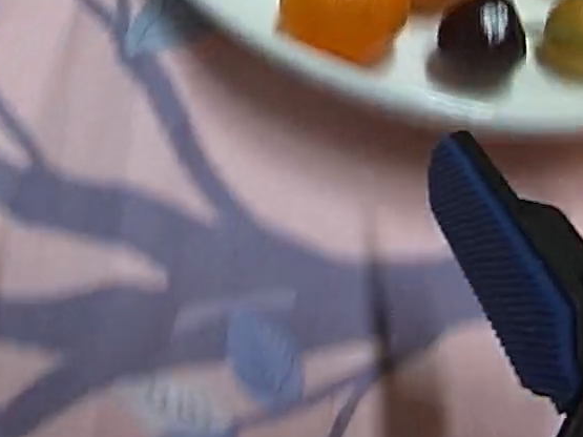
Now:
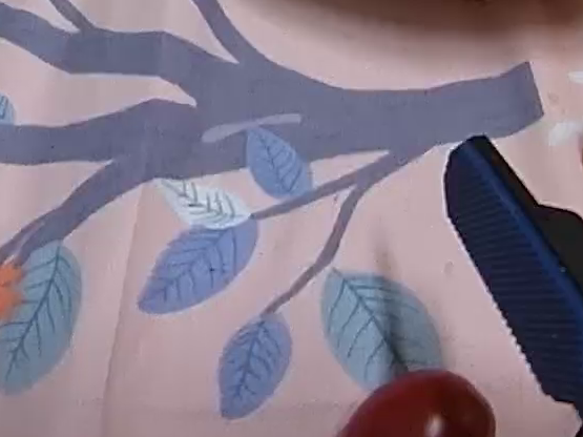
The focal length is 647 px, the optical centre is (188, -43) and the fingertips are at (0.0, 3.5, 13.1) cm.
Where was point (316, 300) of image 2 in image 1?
out of view
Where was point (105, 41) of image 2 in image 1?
[60, 184]
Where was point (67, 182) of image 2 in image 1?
[16, 373]
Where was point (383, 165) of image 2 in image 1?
[389, 358]
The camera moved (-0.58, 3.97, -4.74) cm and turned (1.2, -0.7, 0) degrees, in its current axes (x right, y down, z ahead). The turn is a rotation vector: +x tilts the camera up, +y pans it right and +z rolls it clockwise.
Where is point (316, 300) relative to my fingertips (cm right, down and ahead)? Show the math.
Same point in image 1: out of view, so can't triangulate
Estimated depth ~ 14.3 cm
Right of the camera ~ 3.2 cm
Down from the camera ~ 8.6 cm
Offset = (right, down, depth) - fingertips = (3.2, 8.6, 14.3) - (0.0, 3.5, 13.1) = (3.2, 5.1, 1.2) cm
Between the fingers? no
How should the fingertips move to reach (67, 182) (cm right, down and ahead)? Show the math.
Same point in image 1: (16, 373)
Lens distortion: too large to triangulate
Estimated depth ~ 17.8 cm
Right of the camera ~ -3.5 cm
Down from the camera ~ 6.5 cm
Offset = (right, down, depth) - fingertips = (-3.5, 6.5, 17.8) - (0.0, 3.5, 13.1) = (-3.5, 3.0, 4.7) cm
Between the fingers? no
